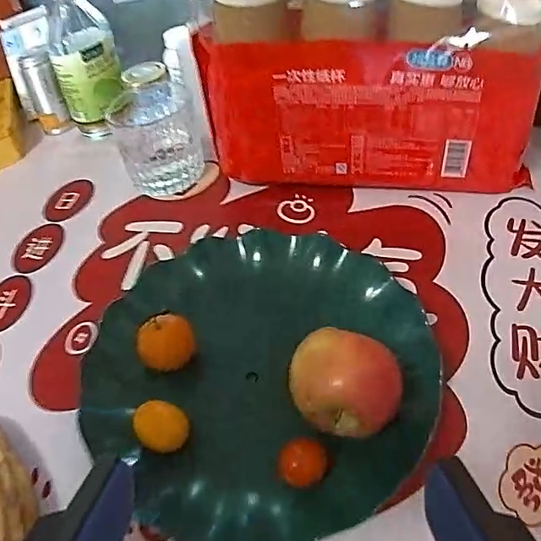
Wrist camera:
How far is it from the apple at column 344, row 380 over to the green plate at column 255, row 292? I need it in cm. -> 13 centimeters
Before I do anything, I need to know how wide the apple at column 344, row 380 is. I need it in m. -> 0.07 meters
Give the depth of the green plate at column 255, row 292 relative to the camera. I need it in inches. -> 15 inches
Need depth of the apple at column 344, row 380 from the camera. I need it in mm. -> 282 millimeters
